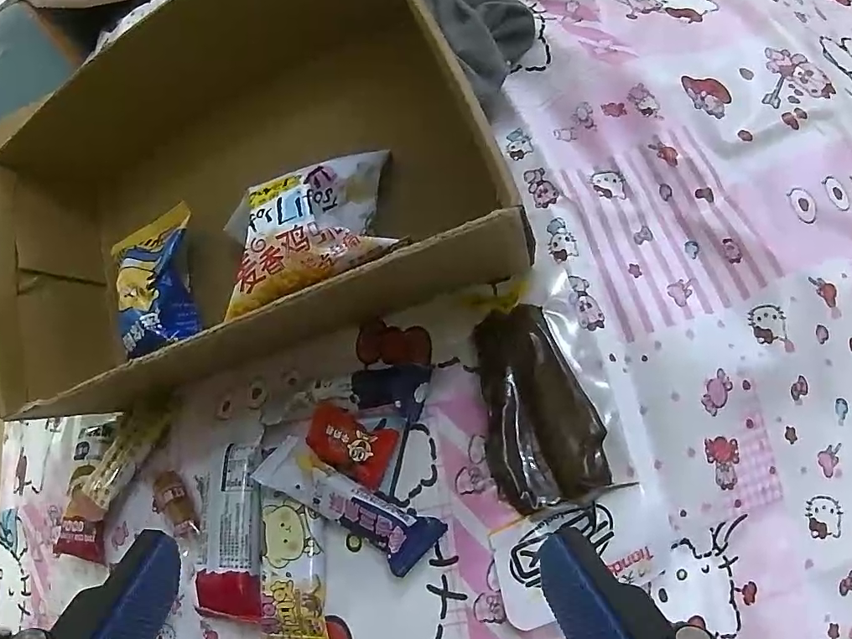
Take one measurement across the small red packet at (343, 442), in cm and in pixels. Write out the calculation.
True span ≈ 4.3 cm
Opposite edges: (309, 428), (389, 462)
Span in the image = √((389 − 309)² + (462 − 428)²) = 87 px
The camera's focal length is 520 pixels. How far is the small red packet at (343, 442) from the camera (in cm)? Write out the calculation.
Distance = focal length × true span ÷ span in the image = 520 × 4.3 ÷ 87 = 25.7 cm
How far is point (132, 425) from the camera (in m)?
0.307
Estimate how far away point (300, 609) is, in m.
0.221
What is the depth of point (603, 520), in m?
0.180
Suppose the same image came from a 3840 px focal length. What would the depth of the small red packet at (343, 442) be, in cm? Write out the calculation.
Distance = focal length × true span ÷ span in the image = 3840 × 4.3 ÷ 87 = 189.8 cm
